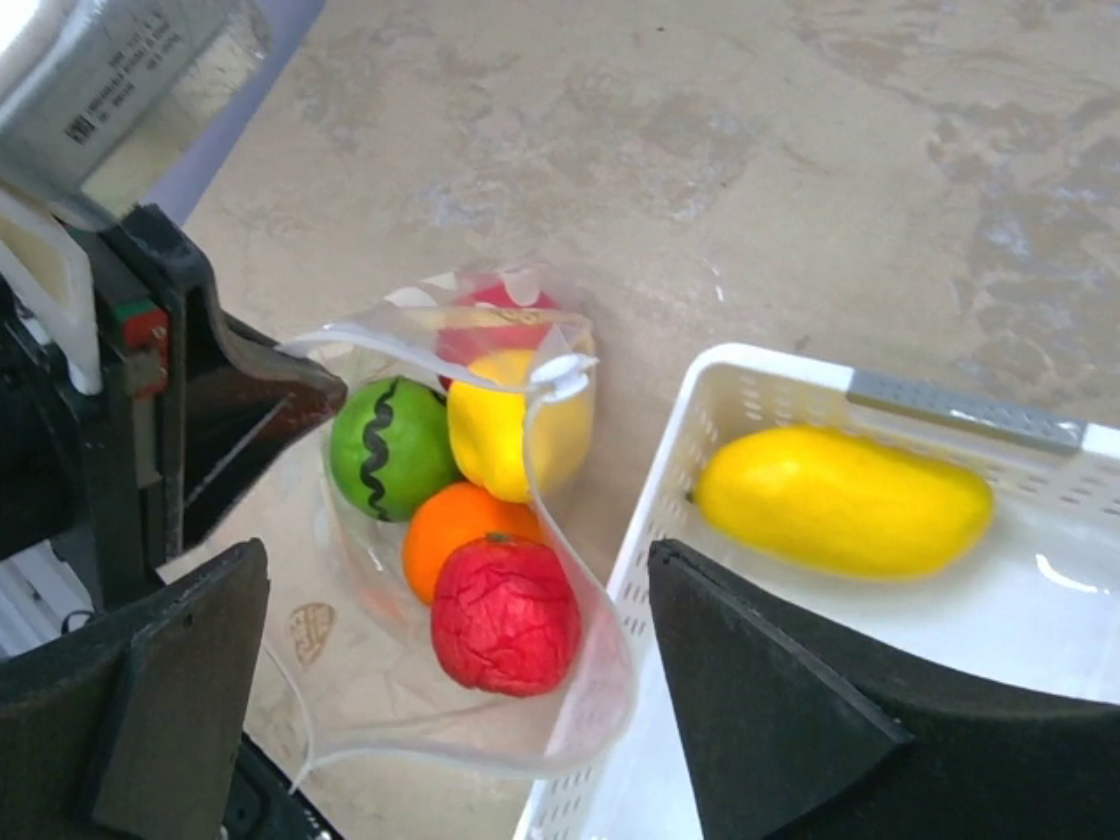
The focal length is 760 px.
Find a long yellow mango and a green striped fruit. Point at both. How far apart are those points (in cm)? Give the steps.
Long yellow mango: pixel (847, 499), depth ≈ 32.4 cm
Green striped fruit: pixel (385, 447), depth ≈ 39.7 cm
Difference across the image ≈ 20.6 cm
Depth difference = 39.7 - 32.4 = 7.3 cm
Total distance = √(difference across the image² + depth difference²) = √(20.6² + 7.3²) = 21.9 cm
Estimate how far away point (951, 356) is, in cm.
37.2
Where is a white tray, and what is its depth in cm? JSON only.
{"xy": [762, 363], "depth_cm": 32.7}
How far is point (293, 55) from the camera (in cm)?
63.3
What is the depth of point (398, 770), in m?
0.431
